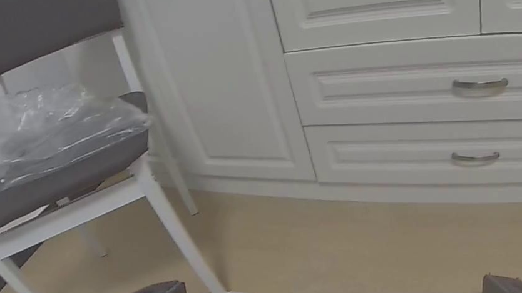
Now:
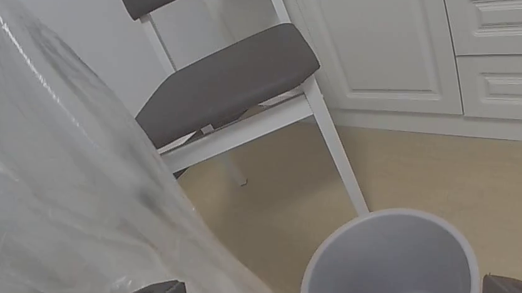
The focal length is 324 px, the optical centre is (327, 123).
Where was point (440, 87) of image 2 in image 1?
[291, 155]
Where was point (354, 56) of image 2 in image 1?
[208, 124]
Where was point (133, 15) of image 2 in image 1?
out of view
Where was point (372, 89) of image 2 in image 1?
[228, 156]
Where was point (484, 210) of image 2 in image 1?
[337, 276]
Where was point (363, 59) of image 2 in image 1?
[217, 127]
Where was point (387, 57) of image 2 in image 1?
[239, 126]
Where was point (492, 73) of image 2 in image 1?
[339, 141]
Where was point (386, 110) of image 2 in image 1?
[244, 176]
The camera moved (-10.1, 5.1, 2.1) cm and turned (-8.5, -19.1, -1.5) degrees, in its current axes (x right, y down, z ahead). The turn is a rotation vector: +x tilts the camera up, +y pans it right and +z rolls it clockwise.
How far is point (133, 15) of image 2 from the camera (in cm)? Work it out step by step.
Same point in image 1: out of view, so can't triangulate
Depth by eye ≈ 71.4 cm
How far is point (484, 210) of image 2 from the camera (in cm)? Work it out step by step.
Same point in image 1: (337, 276)
Lens distortion: too large to triangulate
Depth by eye ≈ 66.4 cm
